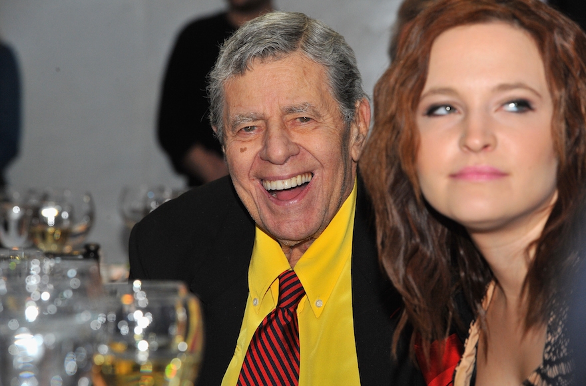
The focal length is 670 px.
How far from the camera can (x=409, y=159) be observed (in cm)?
121

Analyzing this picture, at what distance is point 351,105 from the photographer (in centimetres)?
178

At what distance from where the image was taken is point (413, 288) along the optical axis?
4.43 feet

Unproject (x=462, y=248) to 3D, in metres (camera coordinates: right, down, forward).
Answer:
(0.35, 0.12, 1.40)

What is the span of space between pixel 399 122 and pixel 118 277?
1378mm

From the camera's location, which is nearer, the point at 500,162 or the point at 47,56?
the point at 500,162

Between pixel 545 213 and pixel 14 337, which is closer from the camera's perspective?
pixel 14 337

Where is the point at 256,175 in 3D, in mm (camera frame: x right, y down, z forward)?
(-94, -46, 1736)

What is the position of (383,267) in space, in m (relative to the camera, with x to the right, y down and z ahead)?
(0.19, 0.16, 1.41)

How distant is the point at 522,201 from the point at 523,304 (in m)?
0.28

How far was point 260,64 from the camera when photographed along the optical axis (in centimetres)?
166

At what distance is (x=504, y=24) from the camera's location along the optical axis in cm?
111

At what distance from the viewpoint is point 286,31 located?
5.54 feet

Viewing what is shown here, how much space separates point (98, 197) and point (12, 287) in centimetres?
410

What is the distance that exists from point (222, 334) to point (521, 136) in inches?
36.2

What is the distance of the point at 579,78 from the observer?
3.62 feet

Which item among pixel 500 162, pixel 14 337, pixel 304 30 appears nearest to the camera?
pixel 14 337

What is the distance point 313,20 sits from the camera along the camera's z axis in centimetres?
175

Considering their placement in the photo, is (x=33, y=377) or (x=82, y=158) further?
(x=82, y=158)

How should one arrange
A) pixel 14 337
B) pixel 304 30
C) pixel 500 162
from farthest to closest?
pixel 304 30 → pixel 500 162 → pixel 14 337

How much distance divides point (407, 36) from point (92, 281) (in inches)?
27.6

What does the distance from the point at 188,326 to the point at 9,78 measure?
14.5 feet

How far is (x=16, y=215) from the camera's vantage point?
2189 millimetres
